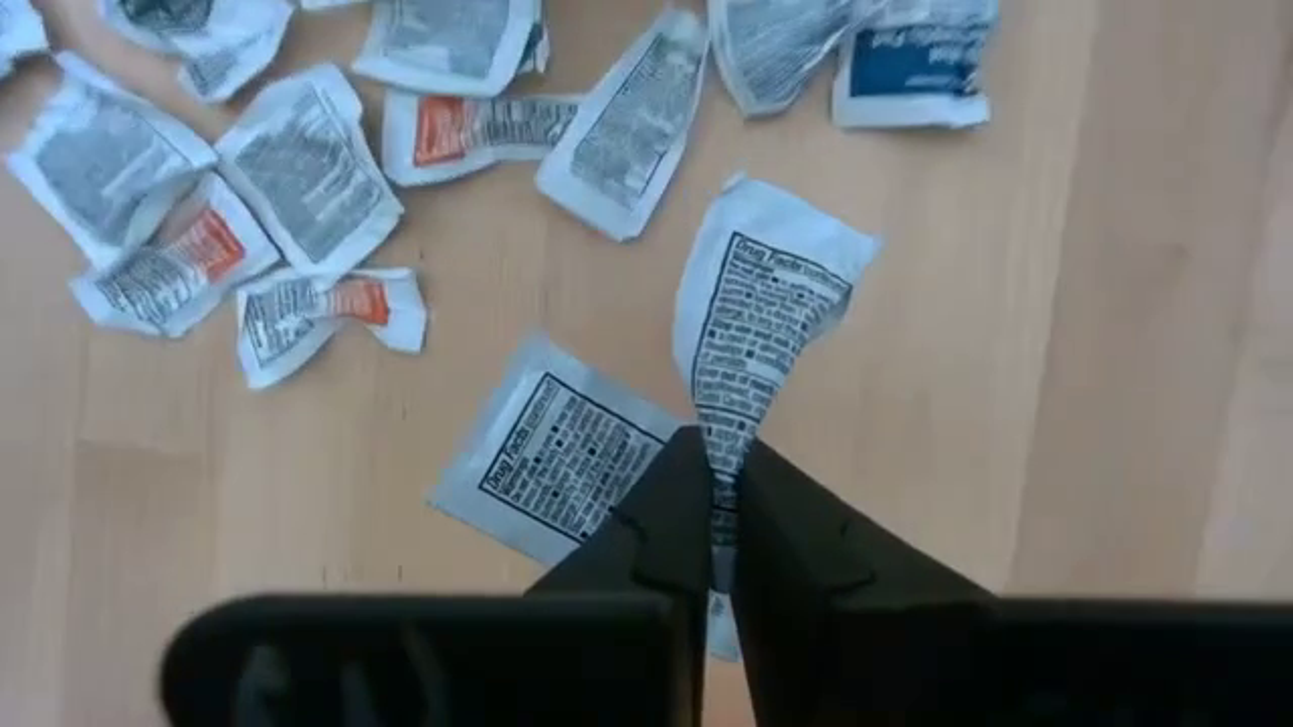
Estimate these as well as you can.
Q1. Put a dot at the midpoint of the thin packet at (609, 168) and the white sachet at (297, 168): is the white sachet at (297, 168) to the dot's right or left?
(1) left
(2) right
A1. 1

Q2. Once the picture is rotated 180 degrees, which would have the smaller top-origin y pixel value, the thin packet at (609, 168) or the red-printed packet at (150, 295)?
(1) the red-printed packet
(2) the thin packet
A2. 1

Q3. After a 180-degree roll of the camera about its lens axis, is the thin packet at (609, 168) pictured to the right or left of the white sachet at (297, 168)?
(1) right
(2) left
A3. 2

